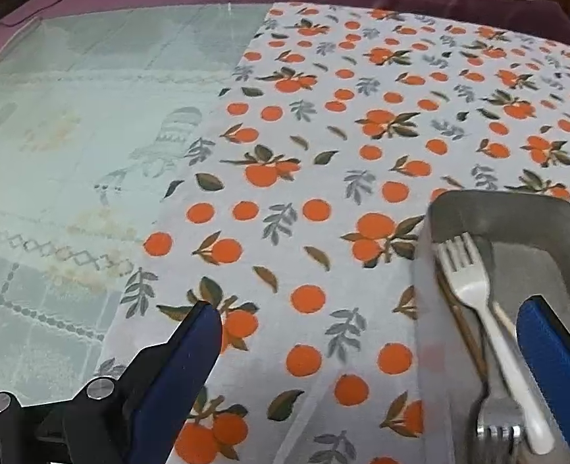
viewer distance to the spot at (255, 241) - 290 millimeters
nearer item, the spot at (424, 313) vs the spot at (483, 174) - The spot at (424, 313)
the spot at (183, 335) z-depth - 104 millimeters
